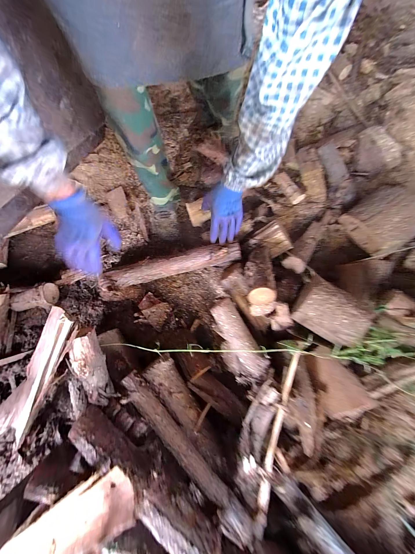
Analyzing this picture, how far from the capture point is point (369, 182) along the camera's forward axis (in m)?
0.789

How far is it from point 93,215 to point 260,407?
61.8cm

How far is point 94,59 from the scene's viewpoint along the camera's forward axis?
1.137ft

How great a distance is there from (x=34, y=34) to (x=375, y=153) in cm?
114.3

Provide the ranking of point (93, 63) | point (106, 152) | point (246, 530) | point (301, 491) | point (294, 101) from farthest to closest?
point (106, 152) > point (301, 491) > point (246, 530) > point (93, 63) > point (294, 101)

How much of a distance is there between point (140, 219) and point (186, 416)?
734mm

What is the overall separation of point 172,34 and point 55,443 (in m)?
1.103

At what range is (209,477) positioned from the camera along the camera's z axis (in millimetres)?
508

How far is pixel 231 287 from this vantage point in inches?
26.15

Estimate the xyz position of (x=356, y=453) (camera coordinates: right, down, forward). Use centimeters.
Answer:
(47.2, 56.1, 62.6)

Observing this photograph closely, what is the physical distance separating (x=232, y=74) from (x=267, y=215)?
0.432 m

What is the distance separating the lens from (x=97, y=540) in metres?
0.415

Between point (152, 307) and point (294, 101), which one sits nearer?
point (294, 101)

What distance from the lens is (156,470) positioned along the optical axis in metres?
0.466

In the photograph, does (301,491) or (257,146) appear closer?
(257,146)

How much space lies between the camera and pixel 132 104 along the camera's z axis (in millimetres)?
438

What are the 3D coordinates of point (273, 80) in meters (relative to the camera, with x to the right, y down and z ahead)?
(0.095, -0.284, 0.286)

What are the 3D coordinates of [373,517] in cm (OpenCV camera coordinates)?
(50.0, 72.4, 59.4)

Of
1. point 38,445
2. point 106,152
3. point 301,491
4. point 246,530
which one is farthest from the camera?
point 106,152

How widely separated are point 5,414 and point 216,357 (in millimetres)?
660

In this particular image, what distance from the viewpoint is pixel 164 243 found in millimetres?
794

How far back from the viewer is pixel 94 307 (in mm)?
742

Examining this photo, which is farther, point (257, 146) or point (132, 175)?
point (132, 175)
